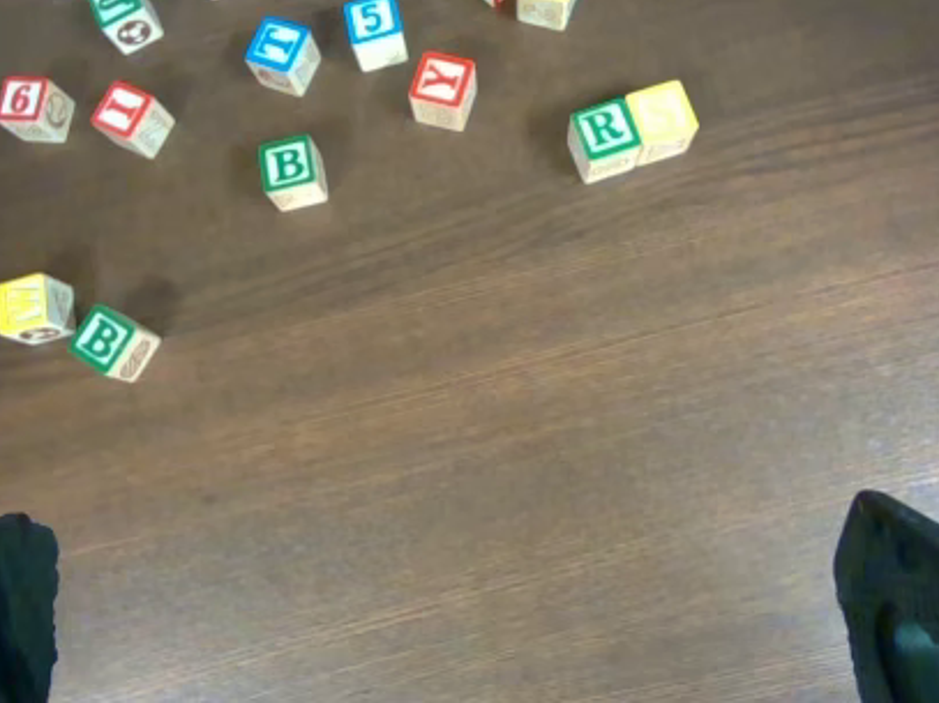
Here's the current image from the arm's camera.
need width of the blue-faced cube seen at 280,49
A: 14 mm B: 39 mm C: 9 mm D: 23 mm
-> B
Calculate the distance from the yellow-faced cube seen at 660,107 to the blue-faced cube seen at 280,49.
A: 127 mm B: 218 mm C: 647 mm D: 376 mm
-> B
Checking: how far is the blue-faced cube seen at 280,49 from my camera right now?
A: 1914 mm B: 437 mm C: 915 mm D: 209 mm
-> B
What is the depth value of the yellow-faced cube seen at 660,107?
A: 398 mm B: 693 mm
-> A
